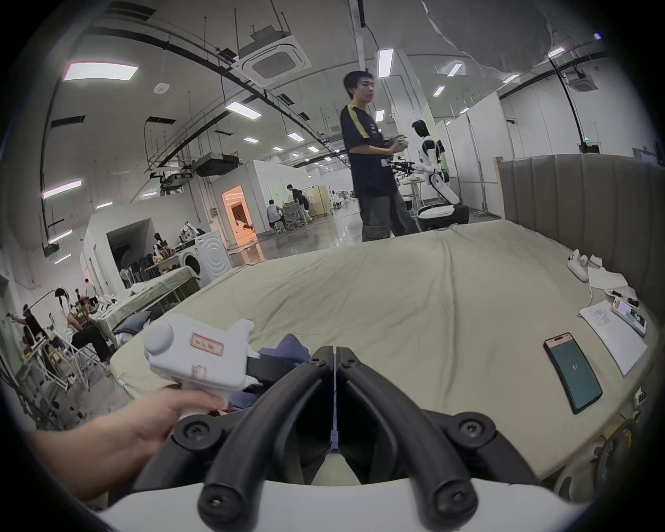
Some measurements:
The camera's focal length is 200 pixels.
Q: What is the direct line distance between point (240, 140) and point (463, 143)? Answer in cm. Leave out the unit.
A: 827.3
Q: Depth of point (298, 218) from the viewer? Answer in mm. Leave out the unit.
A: 6935
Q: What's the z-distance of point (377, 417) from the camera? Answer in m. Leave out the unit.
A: 0.060
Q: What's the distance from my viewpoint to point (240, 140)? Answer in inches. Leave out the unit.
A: 268.5
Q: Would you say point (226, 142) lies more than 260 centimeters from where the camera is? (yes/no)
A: yes
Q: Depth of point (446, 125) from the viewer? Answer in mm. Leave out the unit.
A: 2977
